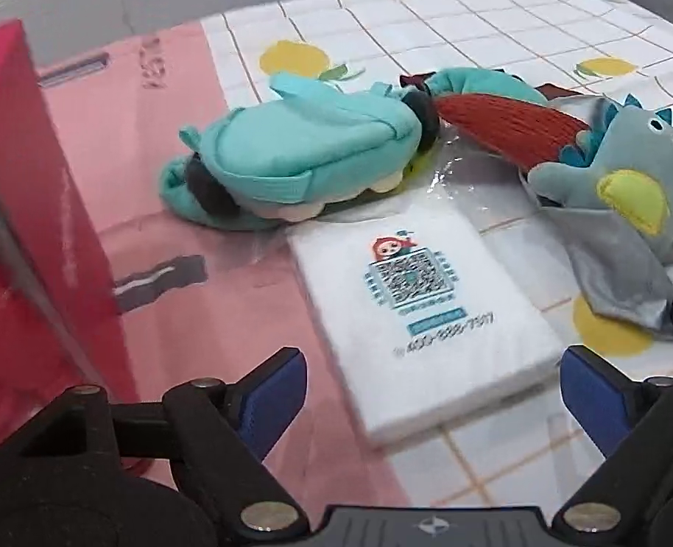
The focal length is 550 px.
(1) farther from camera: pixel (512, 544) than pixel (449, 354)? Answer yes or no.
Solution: No.
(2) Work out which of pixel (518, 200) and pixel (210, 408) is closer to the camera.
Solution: Pixel (210, 408).
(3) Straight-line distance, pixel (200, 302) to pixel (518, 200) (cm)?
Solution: ~14 cm.
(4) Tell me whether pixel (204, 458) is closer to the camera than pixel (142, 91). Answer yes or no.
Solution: Yes.
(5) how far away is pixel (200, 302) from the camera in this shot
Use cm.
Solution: ~21 cm.
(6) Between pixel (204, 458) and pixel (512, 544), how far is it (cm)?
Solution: ~5 cm.
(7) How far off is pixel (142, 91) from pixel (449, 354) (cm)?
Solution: ~29 cm.
